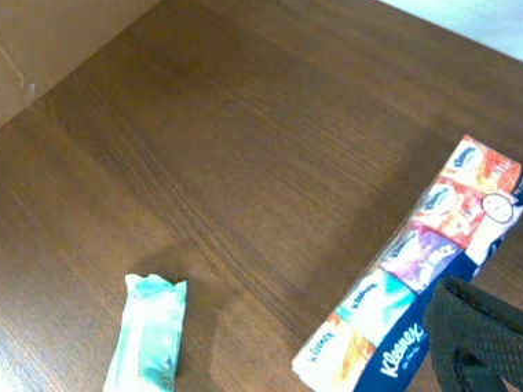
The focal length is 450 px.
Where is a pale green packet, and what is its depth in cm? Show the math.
Position in the image: (147, 350)
Opposite edges: (120, 331), (179, 342)
Size in the image = sqrt((179 - 120)^2 + (342 - 331)^2) = 60 px
Real size ≈ 5.3 cm
Distance from the camera = focal length * real size / size in the image = 450 * 5.3 / 60 = 39.8 cm
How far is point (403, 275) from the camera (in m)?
0.360
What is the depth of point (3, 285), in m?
0.472
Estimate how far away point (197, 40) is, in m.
0.625
